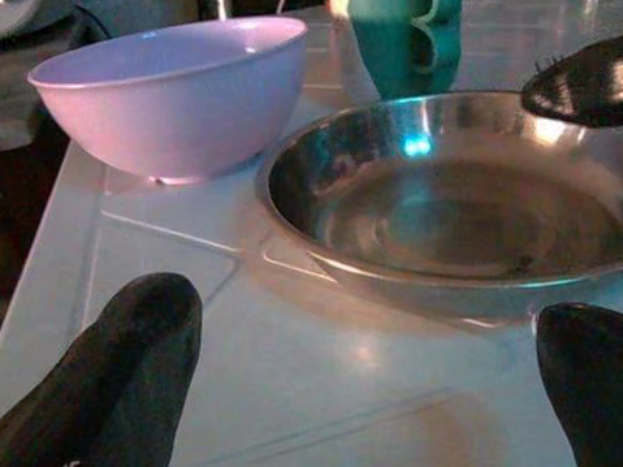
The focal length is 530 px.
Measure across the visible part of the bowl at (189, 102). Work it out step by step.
Real size ≈ 11.7 cm
Edge pixels: (62, 128), (302, 80)
Size in the image = sqrt((302 - 62)^2 + (128 - 80)^2) = 245 px
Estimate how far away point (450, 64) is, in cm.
28.6
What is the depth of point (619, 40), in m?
0.173
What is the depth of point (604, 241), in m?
0.186
